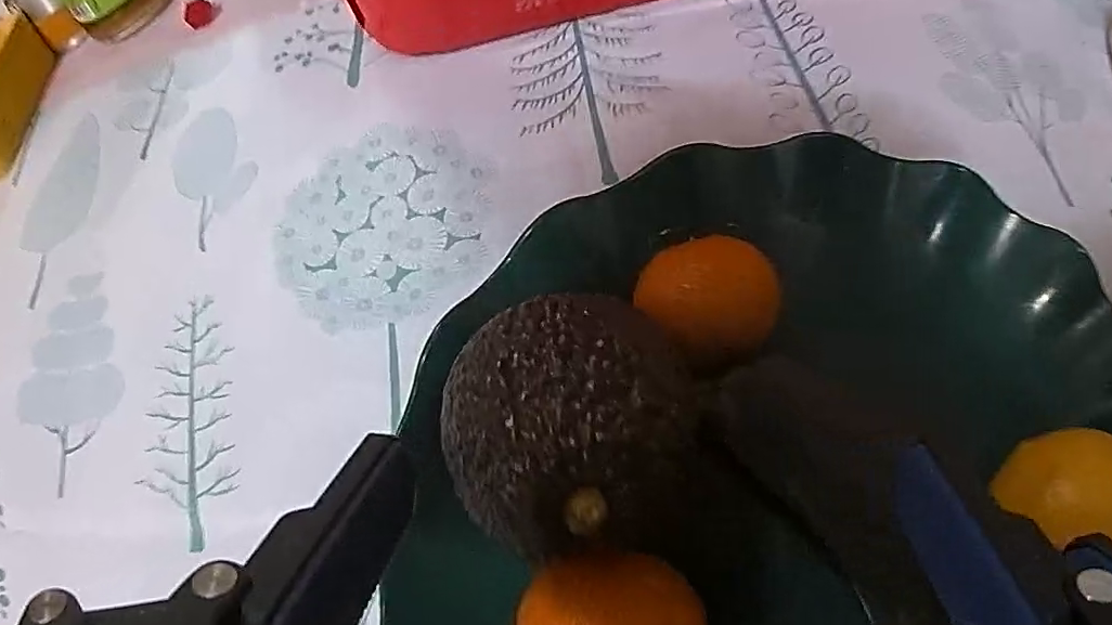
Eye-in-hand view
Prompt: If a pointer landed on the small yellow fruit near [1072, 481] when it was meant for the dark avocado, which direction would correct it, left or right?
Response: Left

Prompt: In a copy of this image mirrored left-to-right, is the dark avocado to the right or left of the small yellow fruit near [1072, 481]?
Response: Right

